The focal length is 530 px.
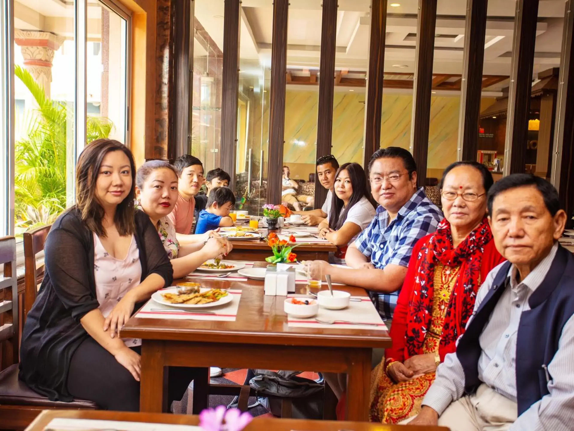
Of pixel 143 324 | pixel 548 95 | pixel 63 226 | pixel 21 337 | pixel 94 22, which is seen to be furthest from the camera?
pixel 548 95

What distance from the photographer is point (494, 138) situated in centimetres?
650

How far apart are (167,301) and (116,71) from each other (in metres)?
4.06

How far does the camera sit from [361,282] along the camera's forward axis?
7.65ft

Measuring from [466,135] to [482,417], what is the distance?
15.8 ft

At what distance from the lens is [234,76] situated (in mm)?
5902

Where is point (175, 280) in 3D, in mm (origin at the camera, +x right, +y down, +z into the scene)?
(-499, 290, 2374)

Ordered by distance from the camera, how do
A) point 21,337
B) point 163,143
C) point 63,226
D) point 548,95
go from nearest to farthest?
point 63,226 < point 21,337 < point 163,143 < point 548,95

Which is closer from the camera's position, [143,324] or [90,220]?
[143,324]

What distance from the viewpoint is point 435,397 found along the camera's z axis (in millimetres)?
1629

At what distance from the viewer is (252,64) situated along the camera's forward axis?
19.8ft

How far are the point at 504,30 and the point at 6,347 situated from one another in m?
6.04

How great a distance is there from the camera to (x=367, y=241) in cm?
301

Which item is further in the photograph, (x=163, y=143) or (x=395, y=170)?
(x=163, y=143)

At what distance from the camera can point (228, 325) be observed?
166 centimetres

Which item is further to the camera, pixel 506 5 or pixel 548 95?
pixel 548 95

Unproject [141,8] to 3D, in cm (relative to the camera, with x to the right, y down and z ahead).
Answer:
(-144, -205, 525)

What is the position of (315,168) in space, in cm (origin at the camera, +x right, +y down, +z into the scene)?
(34, -56, 625)

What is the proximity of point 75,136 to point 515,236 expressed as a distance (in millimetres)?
3839

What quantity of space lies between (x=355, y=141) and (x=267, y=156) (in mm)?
1033

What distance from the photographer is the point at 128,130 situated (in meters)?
5.49

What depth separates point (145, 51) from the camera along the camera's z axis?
18.0ft

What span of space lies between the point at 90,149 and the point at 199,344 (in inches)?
36.3
